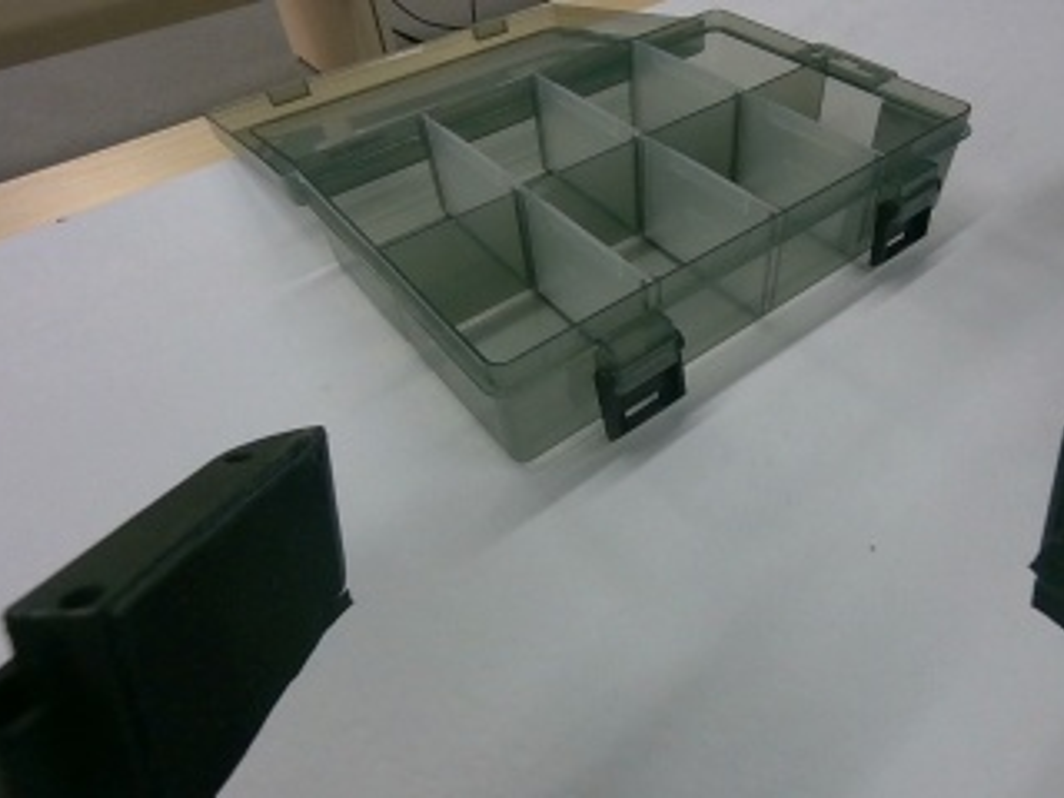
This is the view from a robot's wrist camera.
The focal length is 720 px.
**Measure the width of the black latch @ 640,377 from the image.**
1.1 inches

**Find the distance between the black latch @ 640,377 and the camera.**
7.6 inches

